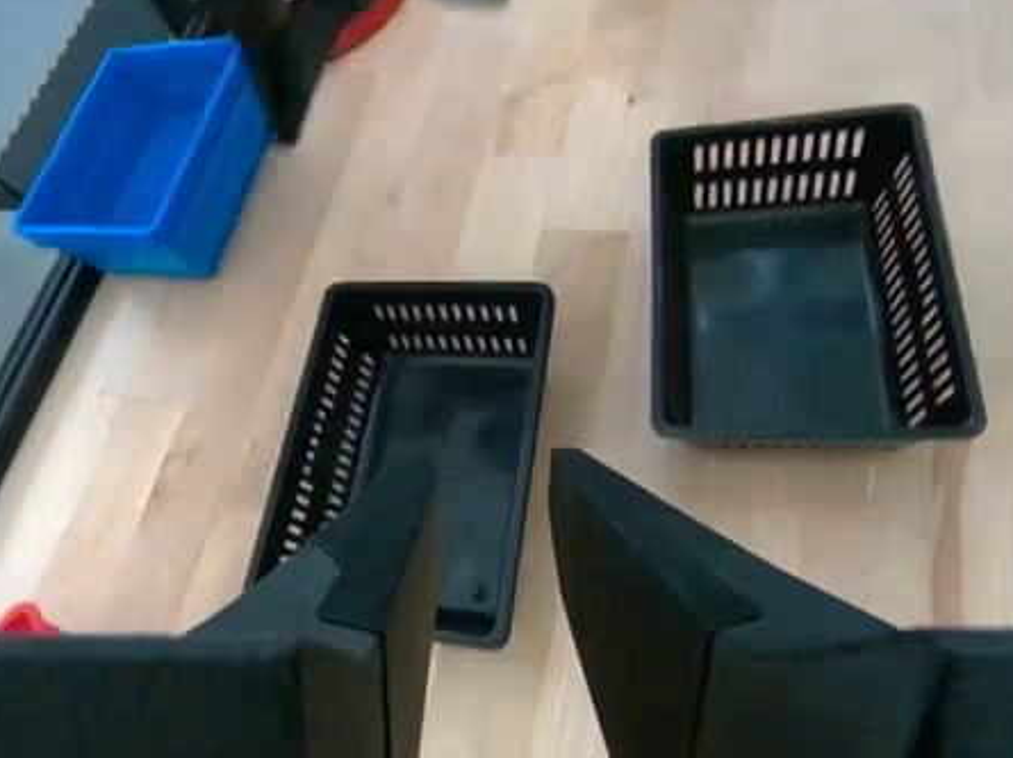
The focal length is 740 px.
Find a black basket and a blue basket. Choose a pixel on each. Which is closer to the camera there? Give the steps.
Black basket: pixel (811, 356), depth ≈ 33.2 cm
Blue basket: pixel (142, 185), depth ≈ 51.6 cm
Compare the depths: 33.2 < 51.6
Answer: black basket
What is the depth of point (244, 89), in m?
0.463
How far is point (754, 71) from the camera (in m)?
0.414
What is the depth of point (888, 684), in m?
0.038
